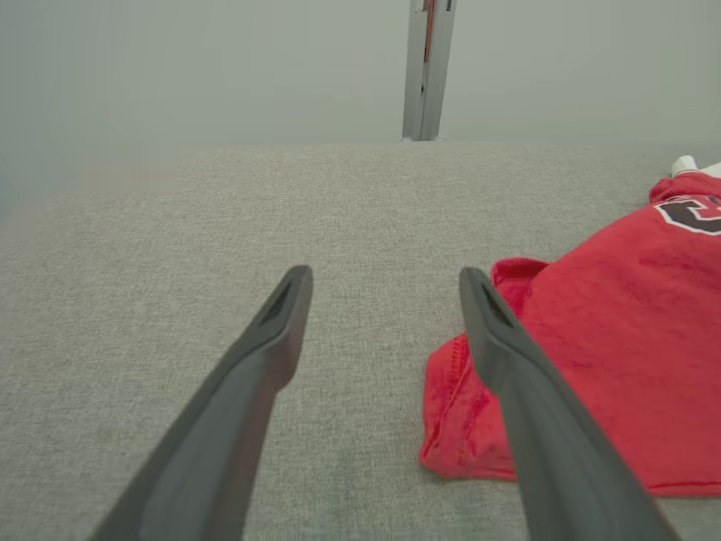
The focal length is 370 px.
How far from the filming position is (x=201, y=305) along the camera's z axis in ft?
0.705

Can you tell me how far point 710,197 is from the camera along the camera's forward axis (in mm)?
220

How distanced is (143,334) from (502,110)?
2.465 feet

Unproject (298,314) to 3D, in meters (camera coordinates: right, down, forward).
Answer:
(-0.015, 0.011, 0.091)

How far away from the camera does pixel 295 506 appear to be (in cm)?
14.4

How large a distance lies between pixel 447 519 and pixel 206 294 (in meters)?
0.169

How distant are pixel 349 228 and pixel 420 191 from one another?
0.261ft

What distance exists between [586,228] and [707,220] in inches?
2.95

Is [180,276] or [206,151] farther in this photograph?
[206,151]

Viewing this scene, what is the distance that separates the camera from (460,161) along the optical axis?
1.175 feet

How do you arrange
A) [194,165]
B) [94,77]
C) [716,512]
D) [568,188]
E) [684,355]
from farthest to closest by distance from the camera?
[94,77], [194,165], [568,188], [684,355], [716,512]

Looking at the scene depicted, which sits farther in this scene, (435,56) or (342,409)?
(435,56)

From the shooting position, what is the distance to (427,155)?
0.374 m

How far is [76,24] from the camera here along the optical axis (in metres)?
0.573

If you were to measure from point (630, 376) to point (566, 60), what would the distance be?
2.374ft

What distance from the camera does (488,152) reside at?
38.2 cm

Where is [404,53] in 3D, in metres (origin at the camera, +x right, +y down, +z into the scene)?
(0.081, -0.393, 0.645)

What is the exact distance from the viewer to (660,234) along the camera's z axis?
0.191 m

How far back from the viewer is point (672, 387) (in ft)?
0.537

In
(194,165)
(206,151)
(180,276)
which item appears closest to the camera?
(180,276)

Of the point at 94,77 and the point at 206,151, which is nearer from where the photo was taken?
the point at 206,151

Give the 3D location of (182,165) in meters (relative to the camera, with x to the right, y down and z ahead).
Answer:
(-0.176, -0.105, 0.366)

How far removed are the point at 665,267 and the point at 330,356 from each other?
0.181 meters
